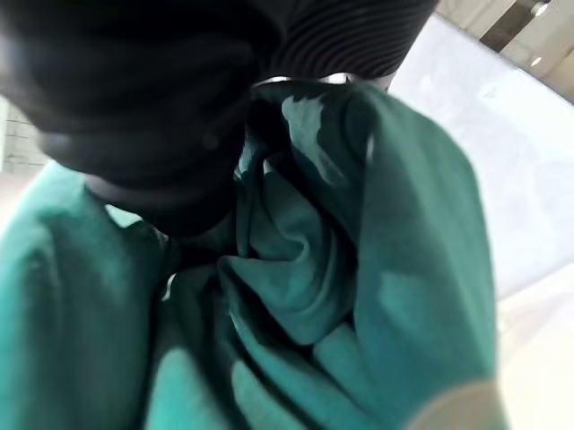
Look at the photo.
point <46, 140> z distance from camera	7 centimeters
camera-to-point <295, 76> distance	9 centimeters
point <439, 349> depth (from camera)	7 centimeters
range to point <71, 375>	8 centimeters
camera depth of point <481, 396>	7 centimeters
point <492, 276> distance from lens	8 centimeters
